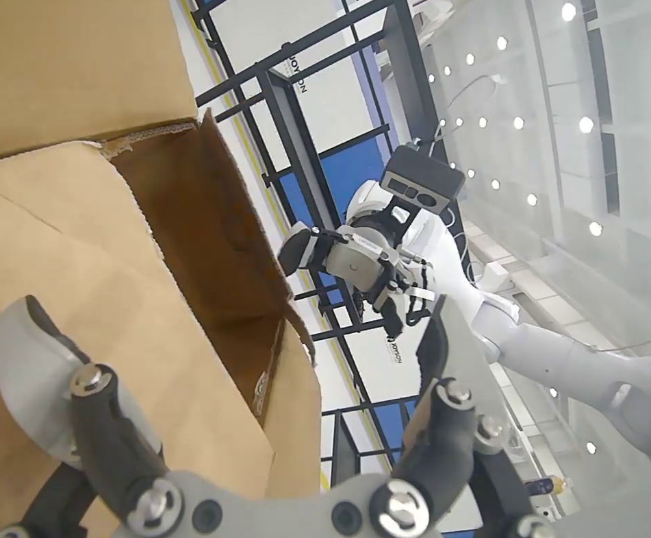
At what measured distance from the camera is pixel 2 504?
0.08 metres

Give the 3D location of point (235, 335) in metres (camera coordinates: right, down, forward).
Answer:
(-0.104, 0.077, 0.371)

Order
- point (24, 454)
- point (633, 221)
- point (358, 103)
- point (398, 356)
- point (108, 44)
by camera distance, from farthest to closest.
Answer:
point (633, 221) > point (398, 356) > point (358, 103) > point (108, 44) > point (24, 454)

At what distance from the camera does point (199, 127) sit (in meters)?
0.30

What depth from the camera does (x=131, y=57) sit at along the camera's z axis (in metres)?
0.19

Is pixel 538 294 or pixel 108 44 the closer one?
pixel 108 44

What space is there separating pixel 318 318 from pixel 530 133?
3.95 m

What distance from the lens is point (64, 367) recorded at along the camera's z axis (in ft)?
0.23

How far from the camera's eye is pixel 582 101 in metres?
4.14

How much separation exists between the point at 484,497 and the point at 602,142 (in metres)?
5.47

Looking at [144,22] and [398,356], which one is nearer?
[144,22]

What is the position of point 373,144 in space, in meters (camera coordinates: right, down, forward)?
(0.398, -1.041, 2.878)

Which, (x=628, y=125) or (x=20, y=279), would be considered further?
(x=628, y=125)

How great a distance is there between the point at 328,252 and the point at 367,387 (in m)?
3.63

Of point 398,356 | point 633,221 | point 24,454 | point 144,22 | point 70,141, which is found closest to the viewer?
point 24,454

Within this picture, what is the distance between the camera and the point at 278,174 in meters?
3.02

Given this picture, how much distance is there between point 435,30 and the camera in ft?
15.13

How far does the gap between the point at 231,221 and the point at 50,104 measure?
220 mm

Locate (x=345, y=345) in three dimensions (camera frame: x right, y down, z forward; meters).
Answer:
(0.209, 0.812, 3.506)

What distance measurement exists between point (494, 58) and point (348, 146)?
333.3 cm

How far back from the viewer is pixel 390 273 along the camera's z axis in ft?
1.08

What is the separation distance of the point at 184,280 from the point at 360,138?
2764 millimetres

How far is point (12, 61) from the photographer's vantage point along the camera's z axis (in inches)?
4.31
